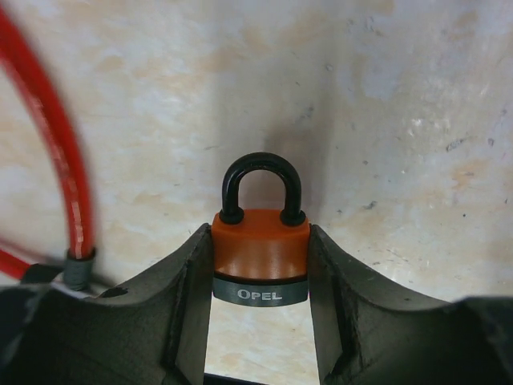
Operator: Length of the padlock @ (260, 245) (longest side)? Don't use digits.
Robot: six centimetres
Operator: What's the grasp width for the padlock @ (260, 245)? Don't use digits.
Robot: four centimetres
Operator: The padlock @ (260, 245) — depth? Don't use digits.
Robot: twelve centimetres
